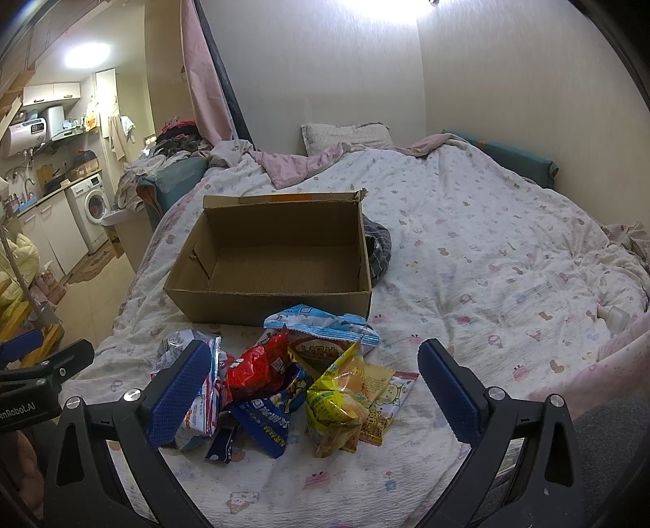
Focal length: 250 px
### whether the spot at pixel [436, 257] is farther from the viewer than the spot at pixel [220, 407]
(Y/N)
Y

### whether the spot at pixel [152, 300] is farther from the viewer than the spot at pixel [115, 170]
(Y/N)
N

### whether the spot at pixel [467, 253] is farther from the viewer than the spot at pixel [193, 139]
(Y/N)
N

